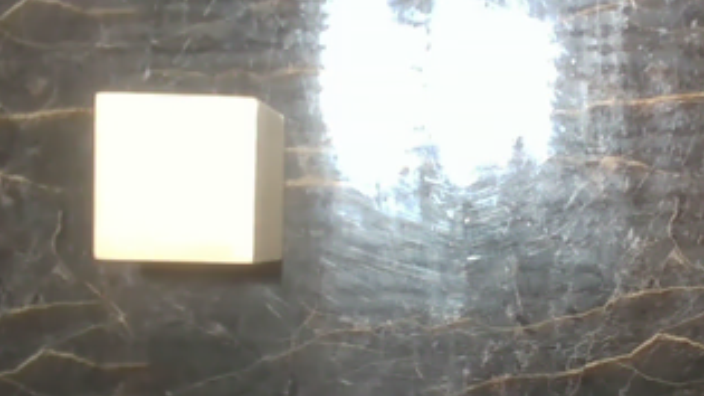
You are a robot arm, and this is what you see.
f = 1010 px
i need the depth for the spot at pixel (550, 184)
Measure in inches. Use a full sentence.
From the viewpoint of this photo, the spot at pixel (550, 184) is 16.5 inches away.
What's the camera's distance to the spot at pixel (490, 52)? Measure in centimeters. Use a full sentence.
The depth of the spot at pixel (490, 52) is 42.4 centimeters.
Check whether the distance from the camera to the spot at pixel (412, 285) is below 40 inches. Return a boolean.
True
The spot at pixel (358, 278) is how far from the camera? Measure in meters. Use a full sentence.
From the viewpoint of this photo, the spot at pixel (358, 278) is 0.428 meters away.
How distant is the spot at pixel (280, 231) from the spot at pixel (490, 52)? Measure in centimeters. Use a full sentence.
The spot at pixel (490, 52) and the spot at pixel (280, 231) are 11.5 centimeters apart.
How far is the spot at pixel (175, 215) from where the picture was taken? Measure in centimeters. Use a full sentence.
The depth of the spot at pixel (175, 215) is 37.5 centimeters.
